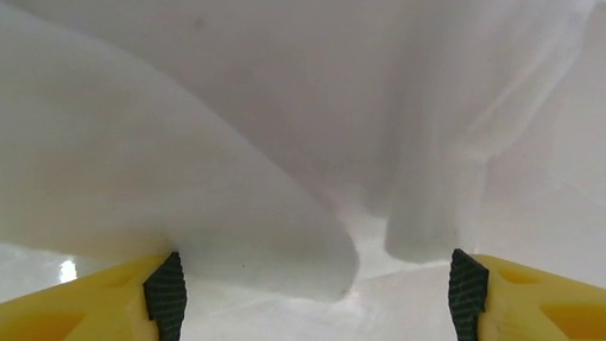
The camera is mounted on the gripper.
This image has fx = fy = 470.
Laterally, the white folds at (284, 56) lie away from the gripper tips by 0.7 cm to the left.
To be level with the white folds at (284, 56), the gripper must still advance 3.0 cm.
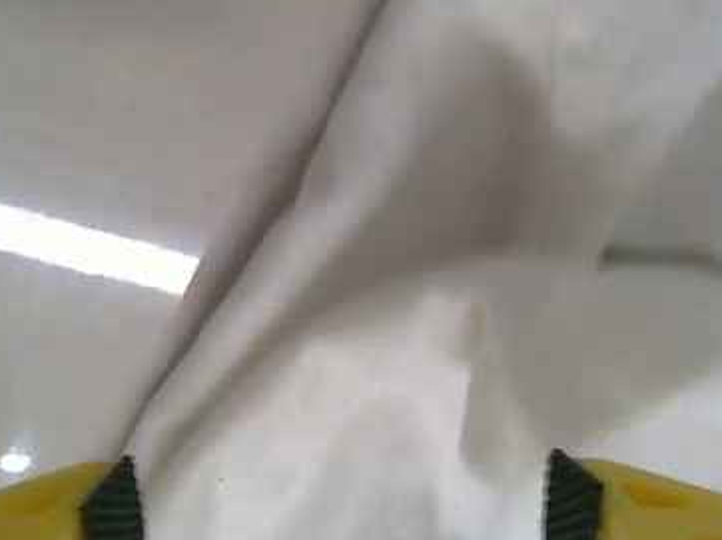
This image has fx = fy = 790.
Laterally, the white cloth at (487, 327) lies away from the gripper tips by 3.8 cm to the right.
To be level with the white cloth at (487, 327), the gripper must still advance 9.8 cm.
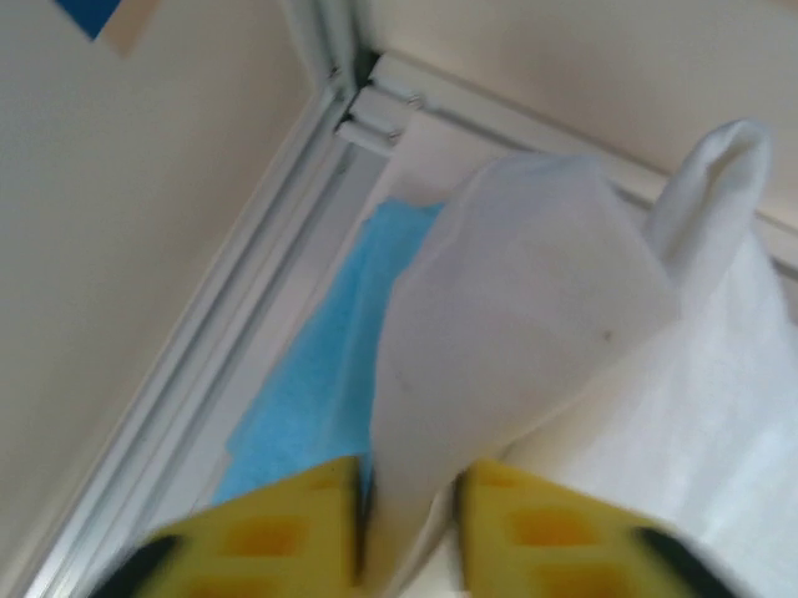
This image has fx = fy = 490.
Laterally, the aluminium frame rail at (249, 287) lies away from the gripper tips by 9.6 cm to the left.
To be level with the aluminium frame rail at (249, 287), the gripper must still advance 20.6 cm.
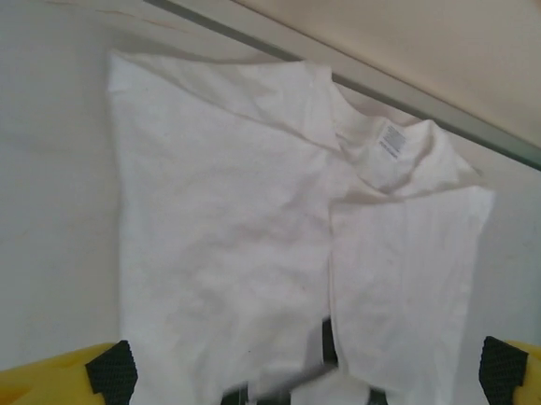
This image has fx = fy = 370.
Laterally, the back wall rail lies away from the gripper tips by 15.1 cm to the right.
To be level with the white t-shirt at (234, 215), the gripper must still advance 17.5 cm.
